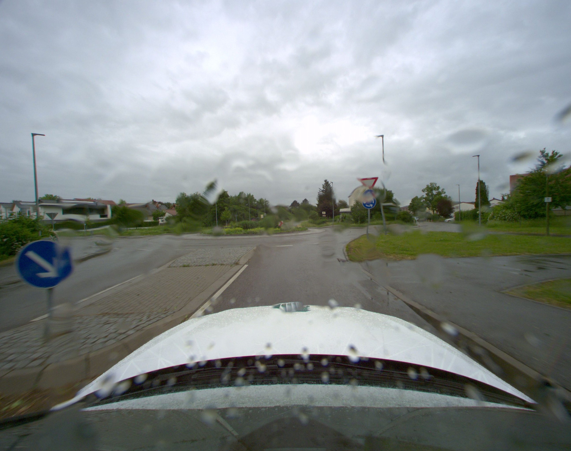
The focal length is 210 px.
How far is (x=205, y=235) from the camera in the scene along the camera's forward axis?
22.4 meters

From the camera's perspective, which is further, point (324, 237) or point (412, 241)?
point (324, 237)

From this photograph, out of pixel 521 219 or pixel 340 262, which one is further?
pixel 521 219

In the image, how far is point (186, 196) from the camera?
66.4 meters

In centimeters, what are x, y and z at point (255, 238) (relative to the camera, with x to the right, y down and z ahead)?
(-284, 115, 1797)

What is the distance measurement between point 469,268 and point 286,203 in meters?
17.5

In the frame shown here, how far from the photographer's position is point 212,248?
11.5m

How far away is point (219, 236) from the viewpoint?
21012 millimetres

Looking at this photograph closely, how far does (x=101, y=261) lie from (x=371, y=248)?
381 inches

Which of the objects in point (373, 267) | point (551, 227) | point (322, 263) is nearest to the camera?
point (373, 267)

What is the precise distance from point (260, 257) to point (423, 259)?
6.39 m

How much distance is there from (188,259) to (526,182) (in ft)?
106

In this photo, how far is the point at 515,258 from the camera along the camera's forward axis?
749 centimetres

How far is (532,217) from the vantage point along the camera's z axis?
27.5 meters

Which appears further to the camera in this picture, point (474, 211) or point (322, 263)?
point (474, 211)

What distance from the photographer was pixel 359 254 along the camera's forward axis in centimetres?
907

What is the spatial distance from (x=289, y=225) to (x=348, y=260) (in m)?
17.5

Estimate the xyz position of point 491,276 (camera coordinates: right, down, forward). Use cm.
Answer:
(508, 130, 538)

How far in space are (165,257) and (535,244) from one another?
58.1 ft

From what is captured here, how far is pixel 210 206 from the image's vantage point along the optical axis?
2206 inches

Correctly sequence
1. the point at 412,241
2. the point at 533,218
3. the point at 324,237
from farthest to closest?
the point at 533,218 > the point at 324,237 > the point at 412,241

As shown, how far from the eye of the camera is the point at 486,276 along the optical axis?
17.8 ft

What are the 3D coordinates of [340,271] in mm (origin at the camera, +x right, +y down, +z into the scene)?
(1591, 1466, 6702)
